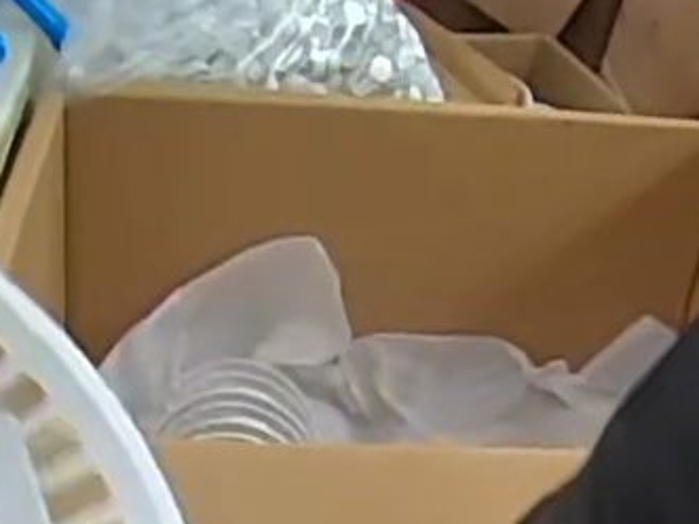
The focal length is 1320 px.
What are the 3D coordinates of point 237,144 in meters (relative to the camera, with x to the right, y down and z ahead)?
(-0.073, -0.077, 0.861)

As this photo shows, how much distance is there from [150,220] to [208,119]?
0.09 meters

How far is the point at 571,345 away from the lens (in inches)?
39.99

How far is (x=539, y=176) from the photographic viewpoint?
0.91 metres

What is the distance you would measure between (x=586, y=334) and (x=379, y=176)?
22.9 cm

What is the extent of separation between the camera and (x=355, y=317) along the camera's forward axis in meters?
0.99

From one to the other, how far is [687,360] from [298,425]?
0.58m

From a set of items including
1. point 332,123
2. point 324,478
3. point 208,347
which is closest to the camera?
point 324,478

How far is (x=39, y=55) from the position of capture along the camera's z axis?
32.42 inches

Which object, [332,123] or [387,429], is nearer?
[332,123]

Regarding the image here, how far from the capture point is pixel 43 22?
0.88 metres

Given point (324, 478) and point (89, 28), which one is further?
point (89, 28)

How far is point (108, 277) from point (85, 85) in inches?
6.14

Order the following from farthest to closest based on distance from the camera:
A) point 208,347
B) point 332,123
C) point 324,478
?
1. point 208,347
2. point 332,123
3. point 324,478

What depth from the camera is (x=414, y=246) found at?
0.94m

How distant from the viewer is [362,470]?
0.55m

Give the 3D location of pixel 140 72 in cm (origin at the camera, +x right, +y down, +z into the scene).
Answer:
(-13.8, -12.5, 86.9)

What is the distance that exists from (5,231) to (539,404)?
0.41 metres

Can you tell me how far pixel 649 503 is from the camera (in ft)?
1.04

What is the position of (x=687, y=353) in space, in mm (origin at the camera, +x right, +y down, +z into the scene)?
(82, 22, 327)

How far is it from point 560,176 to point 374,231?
13.3 cm

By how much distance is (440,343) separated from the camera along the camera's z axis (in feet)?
3.27

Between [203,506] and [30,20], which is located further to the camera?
[30,20]
